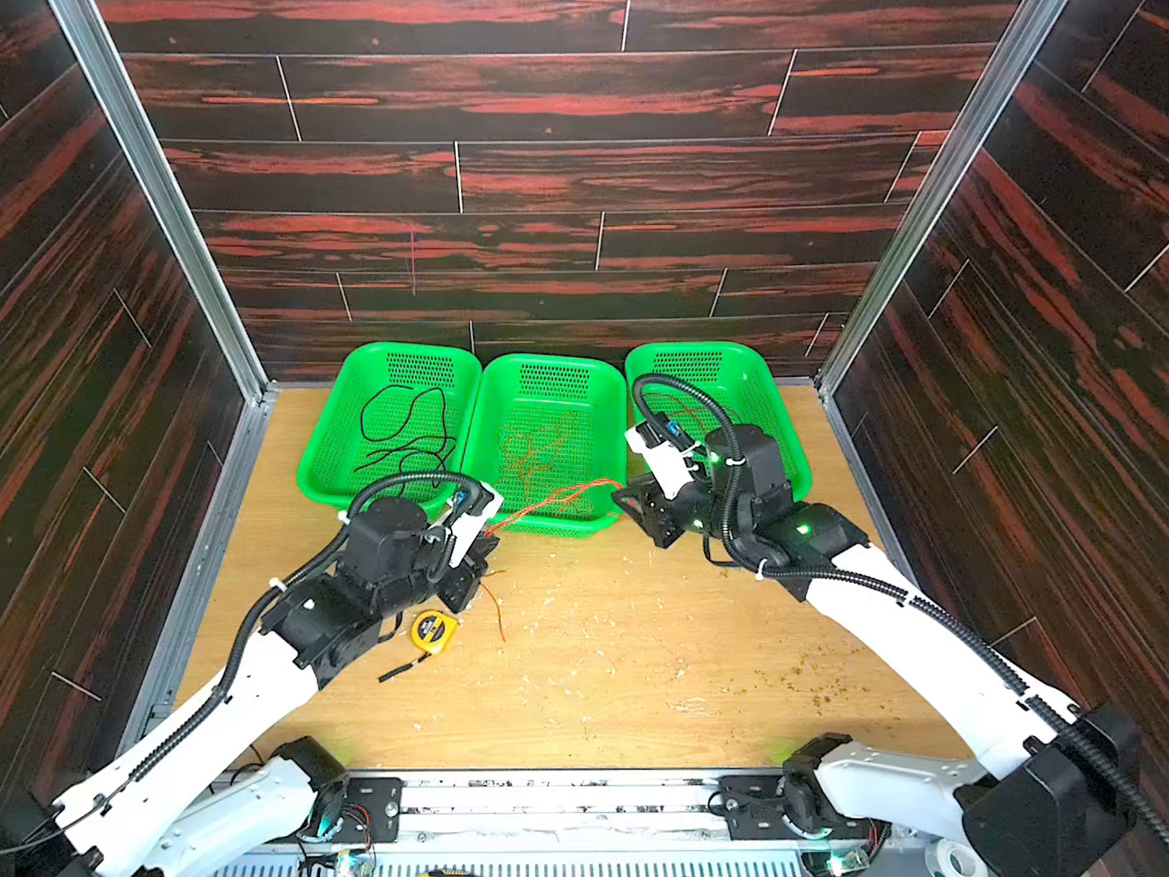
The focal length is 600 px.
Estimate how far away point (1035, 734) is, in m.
0.41
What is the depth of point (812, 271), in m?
1.05
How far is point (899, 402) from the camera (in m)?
1.03
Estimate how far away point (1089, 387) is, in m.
0.69
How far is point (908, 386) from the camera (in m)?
1.01
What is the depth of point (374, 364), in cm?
116.3
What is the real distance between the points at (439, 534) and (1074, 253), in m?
0.81
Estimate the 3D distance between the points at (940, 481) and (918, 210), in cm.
42.6
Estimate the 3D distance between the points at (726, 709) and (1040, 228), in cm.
74.0
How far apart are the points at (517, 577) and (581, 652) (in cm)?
15.4
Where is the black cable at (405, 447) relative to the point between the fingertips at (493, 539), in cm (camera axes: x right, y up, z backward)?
-17.8, 11.3, -37.6
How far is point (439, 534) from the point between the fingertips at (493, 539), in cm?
10.1
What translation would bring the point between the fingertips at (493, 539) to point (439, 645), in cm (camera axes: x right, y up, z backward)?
-8.5, -17.7, -13.5
